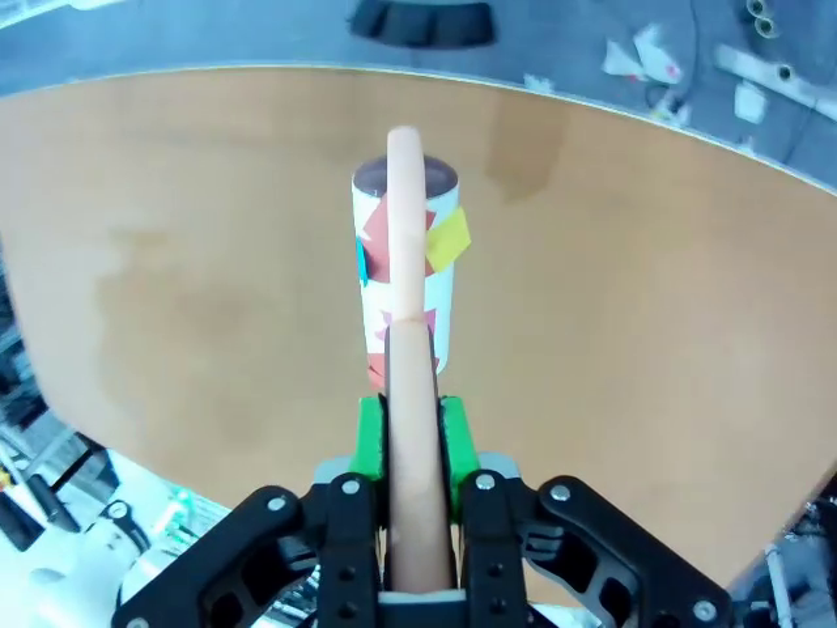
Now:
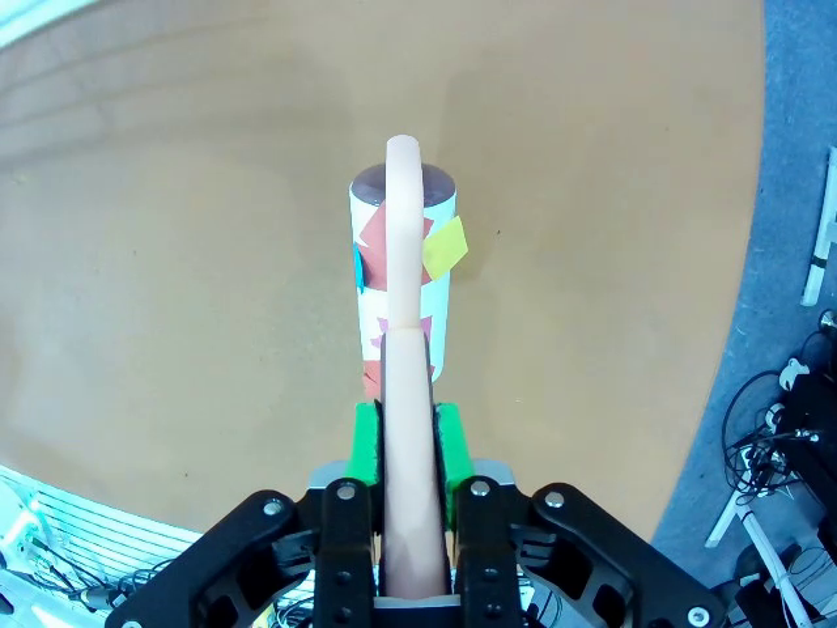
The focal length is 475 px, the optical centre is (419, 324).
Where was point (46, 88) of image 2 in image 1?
[321, 239]
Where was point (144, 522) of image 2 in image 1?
hidden
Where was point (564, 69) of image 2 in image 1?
[779, 368]
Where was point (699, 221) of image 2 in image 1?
[812, 459]
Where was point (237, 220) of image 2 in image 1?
[520, 415]
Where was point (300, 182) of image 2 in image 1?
[579, 405]
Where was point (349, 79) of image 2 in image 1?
[640, 347]
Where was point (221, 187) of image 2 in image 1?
[513, 391]
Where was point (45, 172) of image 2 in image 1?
[316, 316]
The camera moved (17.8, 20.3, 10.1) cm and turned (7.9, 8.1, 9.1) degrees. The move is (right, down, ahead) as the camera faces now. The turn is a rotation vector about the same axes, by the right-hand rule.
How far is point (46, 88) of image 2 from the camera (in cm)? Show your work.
In image 1: (321, 239)
Lens distortion: too large to triangulate
Estimated depth ≈ 27.9 cm
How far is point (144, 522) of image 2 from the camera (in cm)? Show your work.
In image 1: hidden, so can't triangulate
Estimated depth ≈ 47.5 cm
